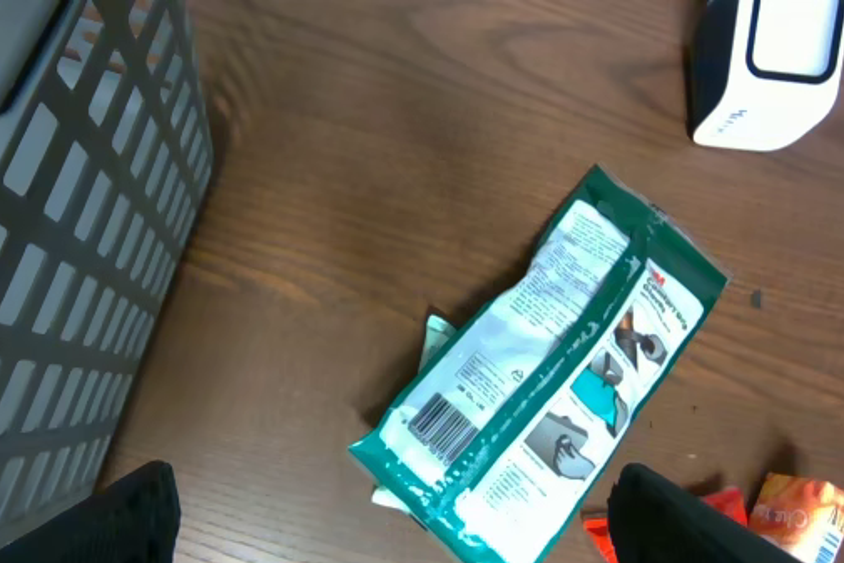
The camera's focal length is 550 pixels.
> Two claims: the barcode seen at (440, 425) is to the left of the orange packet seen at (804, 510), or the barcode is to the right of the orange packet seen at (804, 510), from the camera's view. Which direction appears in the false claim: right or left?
right
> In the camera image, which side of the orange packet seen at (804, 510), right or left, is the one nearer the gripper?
left
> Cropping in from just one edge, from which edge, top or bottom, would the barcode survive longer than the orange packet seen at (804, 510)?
bottom
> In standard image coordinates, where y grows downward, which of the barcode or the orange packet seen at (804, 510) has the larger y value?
the orange packet
